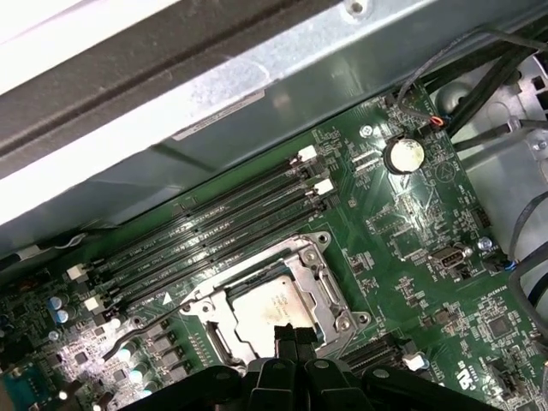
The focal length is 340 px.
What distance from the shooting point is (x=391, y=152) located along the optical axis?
0.200 meters

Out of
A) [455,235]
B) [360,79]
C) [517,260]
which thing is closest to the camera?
[360,79]

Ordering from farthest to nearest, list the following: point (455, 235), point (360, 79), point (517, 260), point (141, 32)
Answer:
1. point (455, 235)
2. point (517, 260)
3. point (360, 79)
4. point (141, 32)

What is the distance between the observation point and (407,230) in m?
0.208

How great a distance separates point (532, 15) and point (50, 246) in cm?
29.5

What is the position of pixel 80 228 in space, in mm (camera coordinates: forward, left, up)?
(183, 106, -10)

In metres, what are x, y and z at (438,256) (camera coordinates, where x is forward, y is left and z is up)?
(0.201, -0.098, -0.028)

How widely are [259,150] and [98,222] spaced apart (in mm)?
100

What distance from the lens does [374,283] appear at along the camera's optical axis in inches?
8.23

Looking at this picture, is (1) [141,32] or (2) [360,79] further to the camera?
(2) [360,79]

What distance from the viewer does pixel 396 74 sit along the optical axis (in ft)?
0.590

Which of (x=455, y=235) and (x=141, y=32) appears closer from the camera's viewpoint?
(x=141, y=32)

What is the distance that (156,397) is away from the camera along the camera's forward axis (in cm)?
8.9

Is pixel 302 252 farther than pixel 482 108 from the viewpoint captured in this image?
No

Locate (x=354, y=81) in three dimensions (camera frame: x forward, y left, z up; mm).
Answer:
(147, -35, 56)

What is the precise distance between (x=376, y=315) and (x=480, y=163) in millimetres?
121

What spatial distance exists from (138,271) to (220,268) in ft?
0.166

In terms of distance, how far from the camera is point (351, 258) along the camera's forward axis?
0.683 feet

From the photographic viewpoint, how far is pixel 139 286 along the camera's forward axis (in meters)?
0.208

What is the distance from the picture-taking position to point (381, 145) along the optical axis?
20.5cm

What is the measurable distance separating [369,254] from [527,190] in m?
0.116

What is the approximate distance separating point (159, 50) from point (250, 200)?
15.1 cm

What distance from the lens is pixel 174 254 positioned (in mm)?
207
